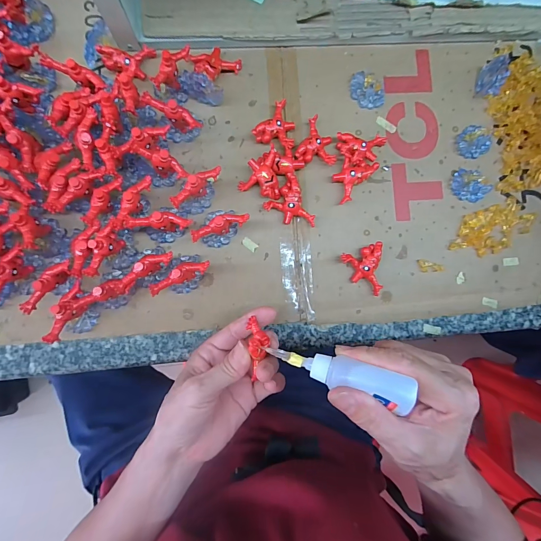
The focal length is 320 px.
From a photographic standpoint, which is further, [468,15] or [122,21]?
[468,15]

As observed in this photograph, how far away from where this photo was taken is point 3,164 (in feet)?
0.80

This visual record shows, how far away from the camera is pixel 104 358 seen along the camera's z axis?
0.30m

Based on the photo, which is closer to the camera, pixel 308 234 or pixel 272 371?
pixel 272 371

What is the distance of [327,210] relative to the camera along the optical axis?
0.31 meters

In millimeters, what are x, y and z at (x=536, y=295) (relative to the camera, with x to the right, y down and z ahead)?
(269, 25, 323)

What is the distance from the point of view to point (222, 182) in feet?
1.00

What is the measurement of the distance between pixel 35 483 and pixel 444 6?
4.973 ft

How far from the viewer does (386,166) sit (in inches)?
12.50

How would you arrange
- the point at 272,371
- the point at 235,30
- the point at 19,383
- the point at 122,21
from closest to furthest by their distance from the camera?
the point at 272,371 → the point at 122,21 → the point at 235,30 → the point at 19,383

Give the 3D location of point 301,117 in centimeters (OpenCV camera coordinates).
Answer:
(3.1, -15.2, 31.6)

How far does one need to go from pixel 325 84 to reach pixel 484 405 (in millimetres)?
1006

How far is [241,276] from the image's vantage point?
305 mm

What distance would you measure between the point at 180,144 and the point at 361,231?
19.4 centimetres

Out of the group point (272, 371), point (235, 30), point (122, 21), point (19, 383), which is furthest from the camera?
point (19, 383)

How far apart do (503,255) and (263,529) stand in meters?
0.32

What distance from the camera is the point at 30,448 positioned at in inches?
40.85

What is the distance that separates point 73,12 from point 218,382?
1.207 feet

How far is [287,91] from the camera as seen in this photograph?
31.7cm

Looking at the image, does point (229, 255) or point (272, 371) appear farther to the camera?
point (229, 255)

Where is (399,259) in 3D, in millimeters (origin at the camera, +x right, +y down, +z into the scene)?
(127, -11, 314)

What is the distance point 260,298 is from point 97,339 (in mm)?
156

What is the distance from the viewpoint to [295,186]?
11.64 inches
